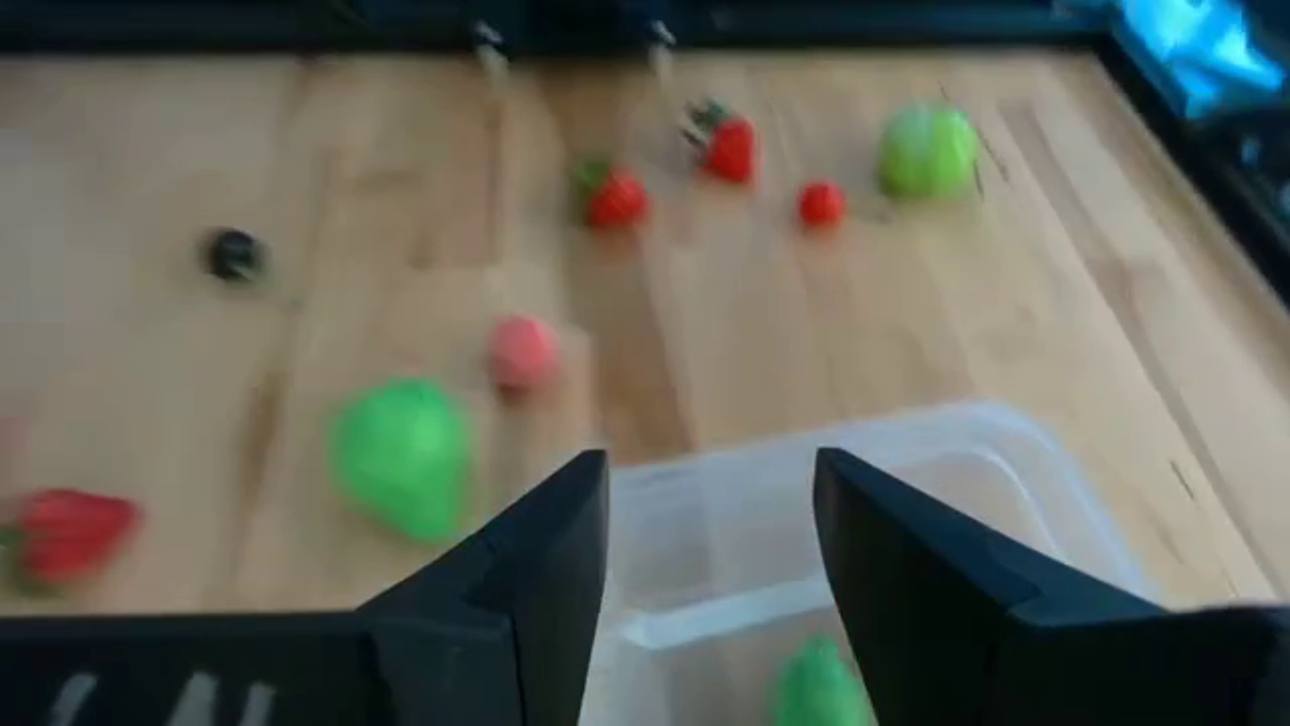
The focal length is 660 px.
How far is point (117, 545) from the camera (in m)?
0.241
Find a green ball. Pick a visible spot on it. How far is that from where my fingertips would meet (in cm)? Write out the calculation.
Where the fingertips would meet: pixel (721, 477), depth: about 10.9 cm
Green ball: pixel (400, 454), depth: about 22.8 cm
Forward = object depth - fingertip depth = 22.8 - 10.9 = 11.9 cm
Right of the fingertips: about -10.0 cm
Down from the fingertips: about 1.2 cm
Total distance = sqrt(forward^2 + right^2 + down^2) = sqrt(11.9^2 + (-10.0)^2 + 1.2^2) = 15.6 cm
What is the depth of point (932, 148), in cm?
34.7
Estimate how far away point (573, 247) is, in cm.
33.3
